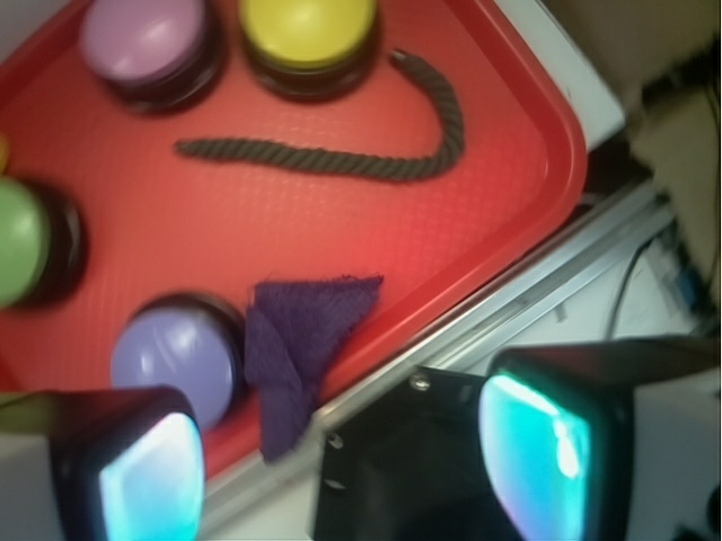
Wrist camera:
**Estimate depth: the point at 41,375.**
Maybe 23.0 cm.

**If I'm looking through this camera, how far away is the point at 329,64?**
20.2 cm.

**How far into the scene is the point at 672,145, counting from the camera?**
21.5 cm or so.

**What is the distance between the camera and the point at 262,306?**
It's roughly 21.7 cm from the lens.

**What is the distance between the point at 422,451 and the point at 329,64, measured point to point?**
Estimated: 22.0 cm.

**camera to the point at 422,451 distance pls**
Somewhere near 20.2 cm.

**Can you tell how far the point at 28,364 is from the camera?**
Approximately 23.0 cm.

